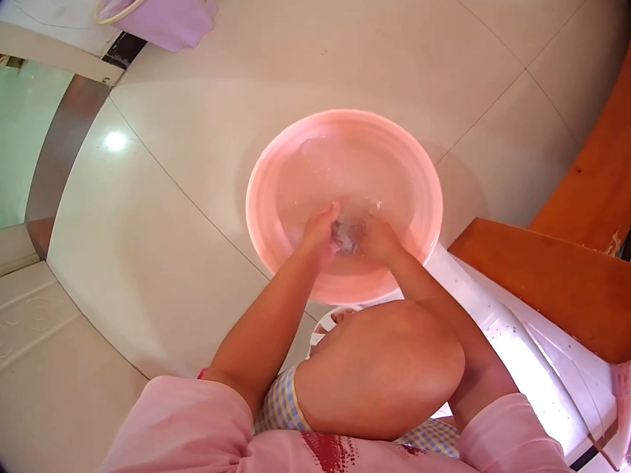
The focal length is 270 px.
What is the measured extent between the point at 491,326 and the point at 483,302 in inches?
3.35

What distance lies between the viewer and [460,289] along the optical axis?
1.743 ft

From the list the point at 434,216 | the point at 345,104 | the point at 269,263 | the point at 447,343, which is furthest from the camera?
the point at 345,104

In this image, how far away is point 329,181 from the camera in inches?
18.93

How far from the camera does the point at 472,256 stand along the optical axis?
16.33 inches

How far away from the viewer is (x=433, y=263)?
1.722 feet

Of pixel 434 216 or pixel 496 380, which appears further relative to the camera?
pixel 434 216

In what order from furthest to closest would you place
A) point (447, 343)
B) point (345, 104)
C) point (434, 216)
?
point (345, 104) > point (434, 216) > point (447, 343)

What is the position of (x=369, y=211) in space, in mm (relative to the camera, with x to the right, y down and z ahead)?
(97, -44, 480)

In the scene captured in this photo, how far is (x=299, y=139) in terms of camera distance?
45.0 centimetres

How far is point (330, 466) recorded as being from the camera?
156 mm

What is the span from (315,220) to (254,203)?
11.1cm

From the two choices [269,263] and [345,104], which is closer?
[269,263]

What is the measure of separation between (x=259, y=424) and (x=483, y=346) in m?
0.298

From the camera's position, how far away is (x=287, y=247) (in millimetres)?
512

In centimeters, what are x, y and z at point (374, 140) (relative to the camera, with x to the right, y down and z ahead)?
(9.8, -16.4, 43.3)

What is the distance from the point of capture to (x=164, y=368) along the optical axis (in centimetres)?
63.8

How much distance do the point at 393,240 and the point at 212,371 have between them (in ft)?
1.075

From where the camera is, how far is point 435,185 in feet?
1.321

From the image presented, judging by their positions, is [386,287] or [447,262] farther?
[447,262]

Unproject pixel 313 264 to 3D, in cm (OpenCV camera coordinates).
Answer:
(-0.4, 4.1, 39.6)

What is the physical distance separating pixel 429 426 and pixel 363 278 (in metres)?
0.361

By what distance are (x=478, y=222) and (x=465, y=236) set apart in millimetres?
40
